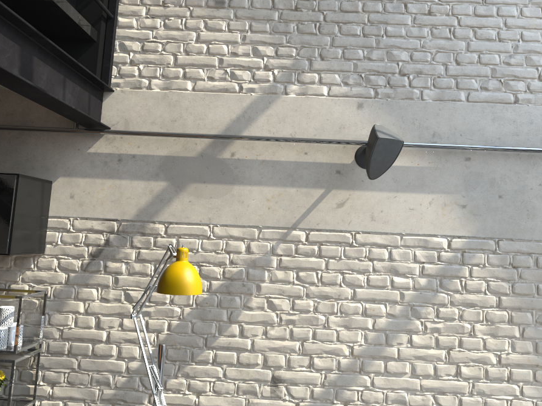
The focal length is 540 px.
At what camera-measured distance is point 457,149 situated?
10.1 ft

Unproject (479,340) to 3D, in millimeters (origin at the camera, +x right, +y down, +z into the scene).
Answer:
(1151, 754, 3007)

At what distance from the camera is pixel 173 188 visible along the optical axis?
3161 millimetres

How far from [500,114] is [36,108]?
9.06 feet

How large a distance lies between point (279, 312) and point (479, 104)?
1.67m

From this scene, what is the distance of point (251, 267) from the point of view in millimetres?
3112

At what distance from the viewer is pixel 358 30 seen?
3157 mm

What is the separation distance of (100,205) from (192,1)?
4.43 feet

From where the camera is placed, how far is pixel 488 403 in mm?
2985

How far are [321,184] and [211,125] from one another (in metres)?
0.74

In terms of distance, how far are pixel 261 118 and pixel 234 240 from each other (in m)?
0.74

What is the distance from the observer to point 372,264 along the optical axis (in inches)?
121

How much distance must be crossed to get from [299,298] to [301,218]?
45cm

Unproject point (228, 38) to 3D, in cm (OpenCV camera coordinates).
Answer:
(-26, -100, 320)

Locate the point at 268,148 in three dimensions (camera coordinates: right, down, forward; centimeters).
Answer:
(-2, -32, 314)

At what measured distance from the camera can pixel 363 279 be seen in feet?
10.1

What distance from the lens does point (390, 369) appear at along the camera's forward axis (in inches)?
119

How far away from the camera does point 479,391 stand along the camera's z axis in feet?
9.82
